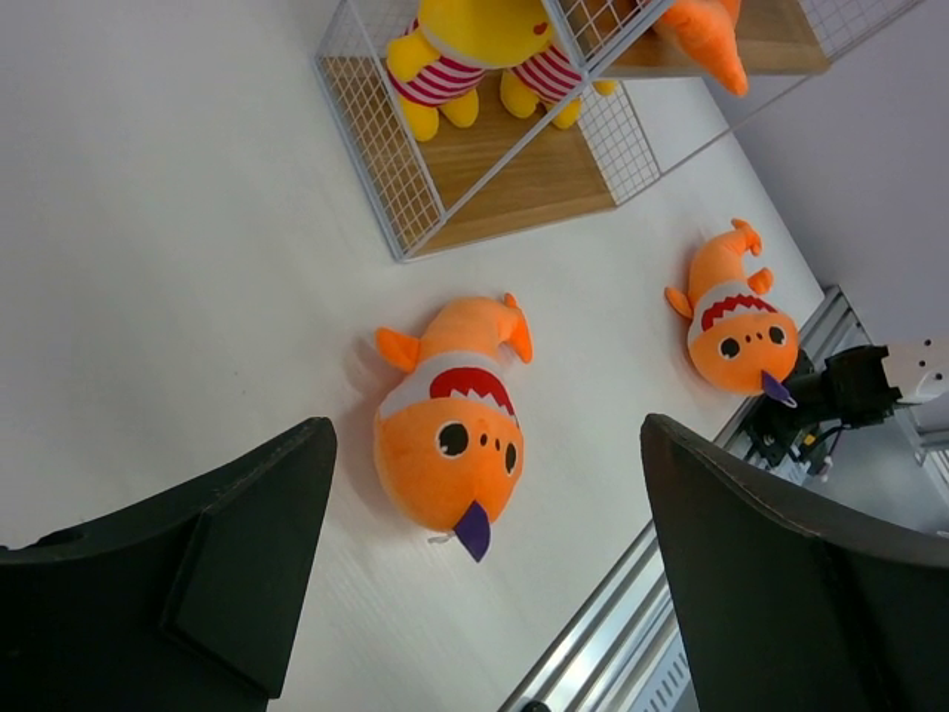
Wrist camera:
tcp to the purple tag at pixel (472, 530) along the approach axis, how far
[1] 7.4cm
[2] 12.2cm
1
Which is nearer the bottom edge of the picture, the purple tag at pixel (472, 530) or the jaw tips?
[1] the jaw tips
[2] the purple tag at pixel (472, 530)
2
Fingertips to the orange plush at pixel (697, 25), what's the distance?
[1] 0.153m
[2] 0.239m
2
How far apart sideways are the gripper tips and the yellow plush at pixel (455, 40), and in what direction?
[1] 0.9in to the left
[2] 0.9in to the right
1
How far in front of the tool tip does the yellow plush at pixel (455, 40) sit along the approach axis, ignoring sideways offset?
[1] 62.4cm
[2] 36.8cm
2
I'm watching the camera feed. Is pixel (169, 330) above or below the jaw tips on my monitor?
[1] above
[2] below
1
